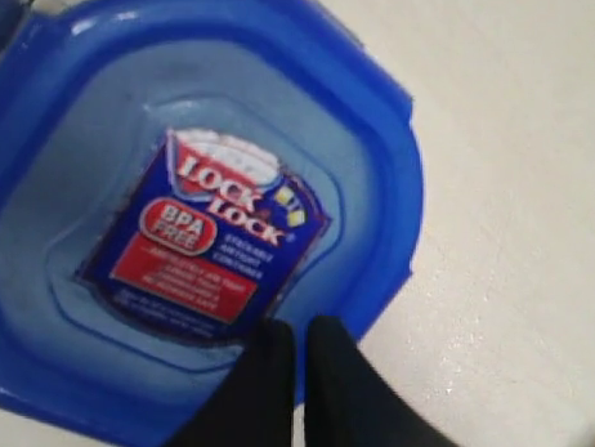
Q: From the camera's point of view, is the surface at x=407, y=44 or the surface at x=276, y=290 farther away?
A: the surface at x=407, y=44
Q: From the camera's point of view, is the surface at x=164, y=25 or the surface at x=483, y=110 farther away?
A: the surface at x=483, y=110
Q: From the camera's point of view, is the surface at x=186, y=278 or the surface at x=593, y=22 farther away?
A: the surface at x=593, y=22
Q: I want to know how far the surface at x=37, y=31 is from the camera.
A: roughly 9.5 cm
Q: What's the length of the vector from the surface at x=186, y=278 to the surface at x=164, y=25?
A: roughly 4.3 cm
